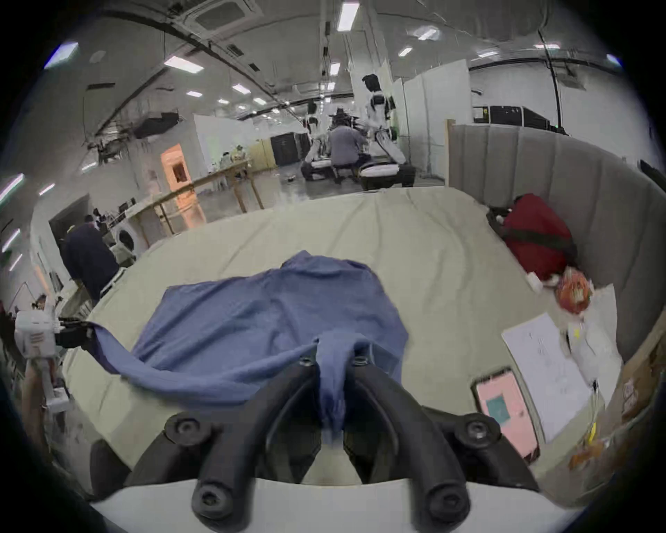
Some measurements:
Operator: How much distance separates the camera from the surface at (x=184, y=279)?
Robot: In camera coordinates, the surface at (x=184, y=279) has a depth of 55.4 centimeters.
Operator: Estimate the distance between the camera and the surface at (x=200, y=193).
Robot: From the lens, the surface at (x=200, y=193) is about 572.3 centimeters away.
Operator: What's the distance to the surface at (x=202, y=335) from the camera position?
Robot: The camera's distance to the surface at (x=202, y=335) comes out to 34.4 centimeters.
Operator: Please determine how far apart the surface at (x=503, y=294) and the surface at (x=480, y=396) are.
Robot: The straight-line distance between the surface at (x=503, y=294) and the surface at (x=480, y=396) is 23.1 centimeters.
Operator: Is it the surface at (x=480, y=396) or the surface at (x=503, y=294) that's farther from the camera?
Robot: Between the surface at (x=480, y=396) and the surface at (x=503, y=294), the one lying at greater depth is the surface at (x=503, y=294).
